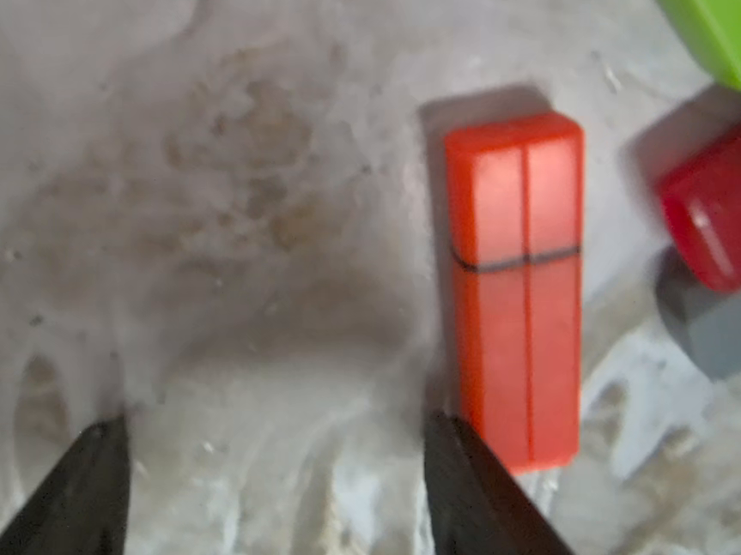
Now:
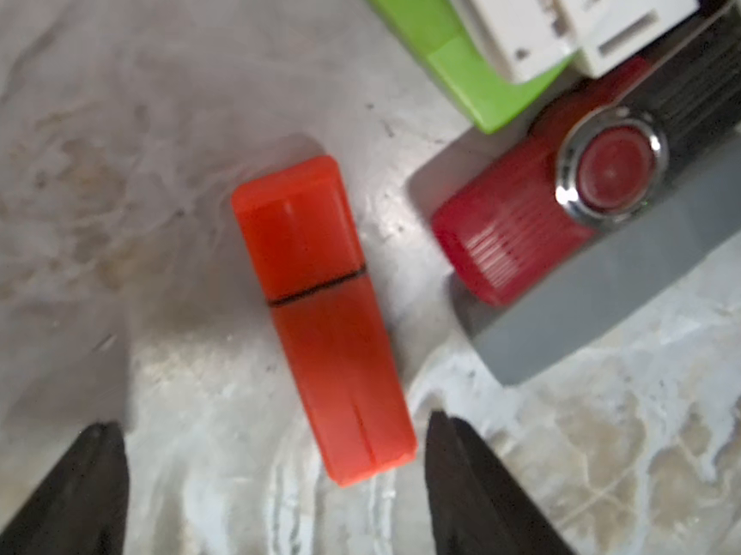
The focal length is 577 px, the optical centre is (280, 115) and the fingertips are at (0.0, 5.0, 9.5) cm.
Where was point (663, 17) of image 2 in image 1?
out of view
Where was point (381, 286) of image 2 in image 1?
[578, 261]
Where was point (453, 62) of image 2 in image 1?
[725, 2]
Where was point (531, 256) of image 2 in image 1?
out of view
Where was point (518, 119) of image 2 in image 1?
out of view
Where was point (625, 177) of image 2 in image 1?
out of view
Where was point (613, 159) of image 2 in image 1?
out of view
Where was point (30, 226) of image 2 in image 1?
[203, 174]
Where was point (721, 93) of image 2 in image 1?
out of view
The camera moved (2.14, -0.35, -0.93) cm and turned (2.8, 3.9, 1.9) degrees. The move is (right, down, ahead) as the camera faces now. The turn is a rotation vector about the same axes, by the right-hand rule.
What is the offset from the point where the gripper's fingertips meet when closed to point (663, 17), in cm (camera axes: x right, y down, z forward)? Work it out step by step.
Match in image 1: out of view, so can't triangulate
Depth ≈ 8.0 cm
Right of the camera = (x − centre x) × depth ÷ focal length = (663 − 280) × 8.0 ÷ 577 = 5.3 cm
Down from the camera = (y − centre y) × depth ÷ focal length = (17 − 115) × 8.0 ÷ 577 = -1.4 cm
Offset = (right, down, depth) − fingertips = (5.3, -1.4, 8.0) − (0.0, 5.0, 9.5) = (5.3, -6.4, -1.5) cm
If I closed now, would that point be between the fingertips? no
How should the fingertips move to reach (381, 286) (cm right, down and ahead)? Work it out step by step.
Match in image 1: (578, 261)
Lens distortion: small
Corrected for the turn = (578, 261) rotated by (-2.8, -3.9, -1.9) degrees = (538, 277)
Disparity in x = 538 − 381 = 157 px
Pixels from centre = 538 − 280 = 258 px
Depth = (focal length × move right − pixels from centre × move ahead) ÷ disparity = (577 × 2.14 − 258 × (-0.93)) ÷ 157 = (1234.78 − (-239.94)) ÷ 157 = 1474.72 ÷ 157 = 9.4 cm
Right of the camera ≈ 1.6 cm
Down from the camera ≈ 2.6 cm
Offset = (right, down, depth) − fingertips = (1.6, 2.6, 9.4) − (0.0, 5.0, 9.5) = (1.6, -2.4, -0.1) cm
If I closed now, would that point be between the fingertips? no
